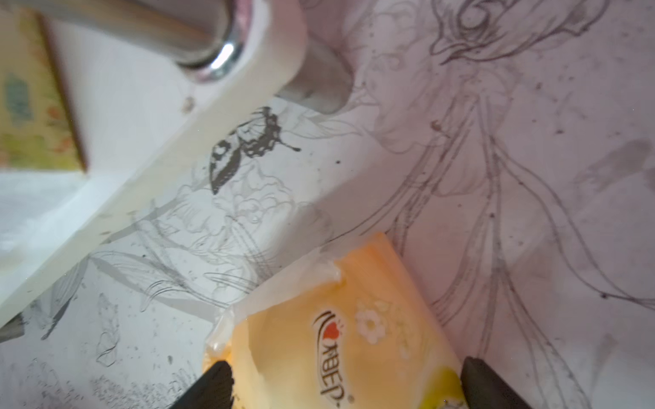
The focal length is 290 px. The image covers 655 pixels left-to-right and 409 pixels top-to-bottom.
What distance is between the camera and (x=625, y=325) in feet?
0.282

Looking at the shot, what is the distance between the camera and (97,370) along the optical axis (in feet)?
0.901

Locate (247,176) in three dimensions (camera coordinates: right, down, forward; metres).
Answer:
(-0.044, -0.015, 0.165)

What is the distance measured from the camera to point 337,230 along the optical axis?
13.8 cm

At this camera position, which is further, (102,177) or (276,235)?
(276,235)

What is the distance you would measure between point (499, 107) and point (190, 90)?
0.102m

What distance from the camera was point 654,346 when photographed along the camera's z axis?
0.271 feet

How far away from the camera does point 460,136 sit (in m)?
0.108

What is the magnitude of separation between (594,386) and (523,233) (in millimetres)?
54

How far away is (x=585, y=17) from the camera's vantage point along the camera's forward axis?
0.288 ft

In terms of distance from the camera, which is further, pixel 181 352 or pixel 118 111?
pixel 181 352

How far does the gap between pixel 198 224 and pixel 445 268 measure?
0.492 ft

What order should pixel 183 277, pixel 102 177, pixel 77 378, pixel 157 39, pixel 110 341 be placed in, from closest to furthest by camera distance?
pixel 157 39 < pixel 102 177 < pixel 183 277 < pixel 110 341 < pixel 77 378

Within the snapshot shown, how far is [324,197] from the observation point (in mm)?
140

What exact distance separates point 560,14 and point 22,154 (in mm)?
179

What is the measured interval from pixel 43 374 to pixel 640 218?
51.8cm

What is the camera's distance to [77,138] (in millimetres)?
115

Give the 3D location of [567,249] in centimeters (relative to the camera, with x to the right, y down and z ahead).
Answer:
(8.3, 1.4, 9.3)

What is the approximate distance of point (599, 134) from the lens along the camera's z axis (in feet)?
0.286

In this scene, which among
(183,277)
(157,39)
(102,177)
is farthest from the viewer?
(183,277)

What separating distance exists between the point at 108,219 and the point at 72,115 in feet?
0.125

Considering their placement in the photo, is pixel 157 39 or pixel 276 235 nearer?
pixel 157 39

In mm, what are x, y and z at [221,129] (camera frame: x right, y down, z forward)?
(-33, -22, 95)
